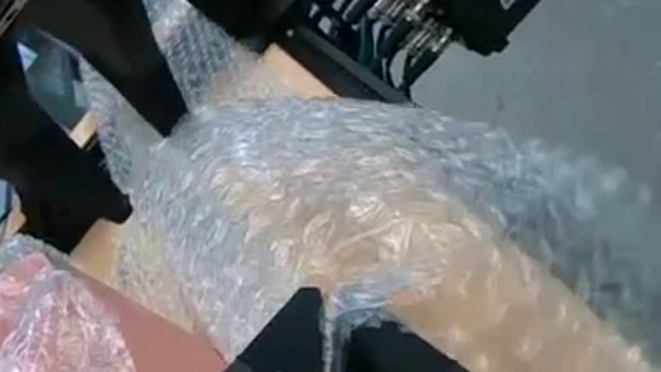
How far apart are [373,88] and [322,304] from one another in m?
0.239

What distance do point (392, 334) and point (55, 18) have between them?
172 mm

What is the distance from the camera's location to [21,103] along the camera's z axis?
209 millimetres

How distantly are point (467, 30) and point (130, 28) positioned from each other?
342 millimetres

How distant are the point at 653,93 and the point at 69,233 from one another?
1.018m

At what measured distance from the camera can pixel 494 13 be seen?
48.7cm

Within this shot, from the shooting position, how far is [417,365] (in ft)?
0.239

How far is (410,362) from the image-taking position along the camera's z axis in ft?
0.243

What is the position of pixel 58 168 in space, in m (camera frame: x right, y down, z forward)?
(-0.109, -0.007, 0.219)

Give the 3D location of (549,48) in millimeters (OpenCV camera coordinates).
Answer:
(458, -289, 1253)

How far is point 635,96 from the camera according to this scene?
107.3 centimetres

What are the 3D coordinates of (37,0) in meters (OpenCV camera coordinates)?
(-0.100, -0.063, 0.187)

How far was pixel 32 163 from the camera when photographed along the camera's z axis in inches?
8.38

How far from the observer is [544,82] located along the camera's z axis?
1212 mm

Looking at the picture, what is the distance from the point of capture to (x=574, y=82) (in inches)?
45.94

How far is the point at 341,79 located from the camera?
345 millimetres
